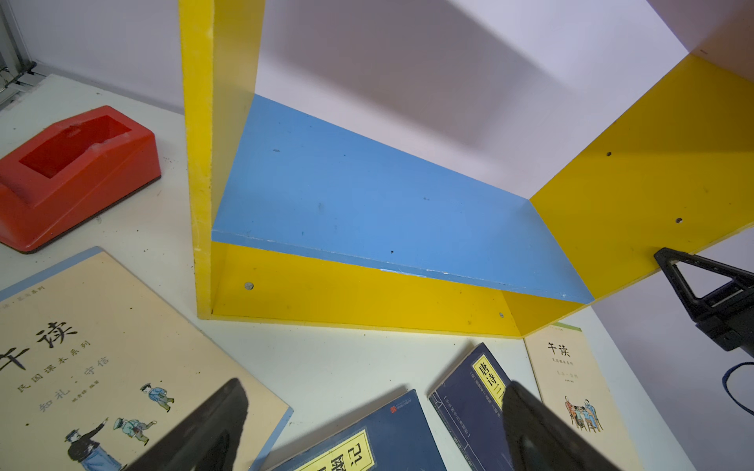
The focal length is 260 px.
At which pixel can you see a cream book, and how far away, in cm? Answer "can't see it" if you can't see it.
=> 102,366, 22.8 cm
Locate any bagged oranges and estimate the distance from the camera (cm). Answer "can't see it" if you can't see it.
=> can't see it
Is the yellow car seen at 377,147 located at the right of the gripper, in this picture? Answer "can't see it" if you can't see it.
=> can't see it
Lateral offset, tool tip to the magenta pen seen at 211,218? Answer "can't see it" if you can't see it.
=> can't see it
